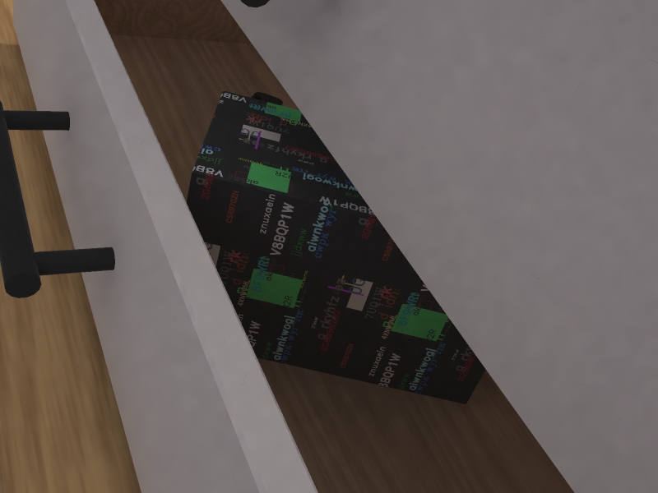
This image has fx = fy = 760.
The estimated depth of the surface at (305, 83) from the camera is 9.9 inches.
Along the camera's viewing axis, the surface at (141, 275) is 8.9 inches out.
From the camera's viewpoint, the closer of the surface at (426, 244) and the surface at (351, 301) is the surface at (426, 244).
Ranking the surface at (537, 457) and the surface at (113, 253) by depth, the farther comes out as the surface at (537, 457).
